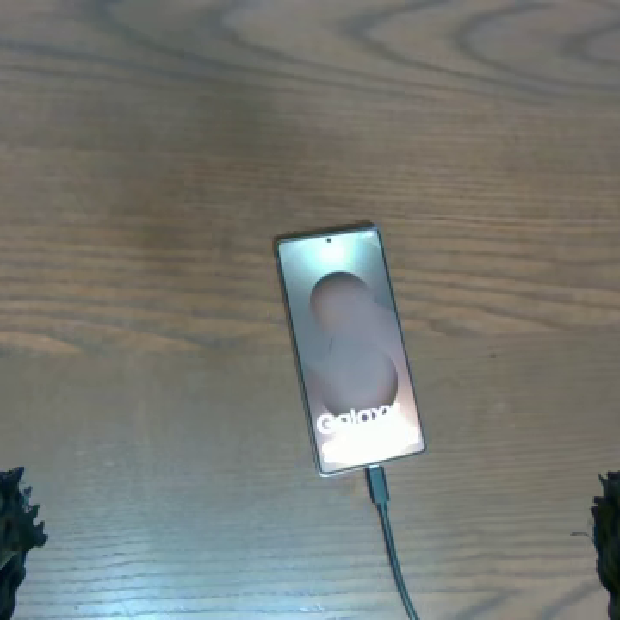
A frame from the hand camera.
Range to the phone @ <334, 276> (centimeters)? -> Approximately 39.0cm
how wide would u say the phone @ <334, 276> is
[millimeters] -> Approximately 75mm
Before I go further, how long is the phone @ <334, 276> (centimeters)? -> Approximately 16.3cm
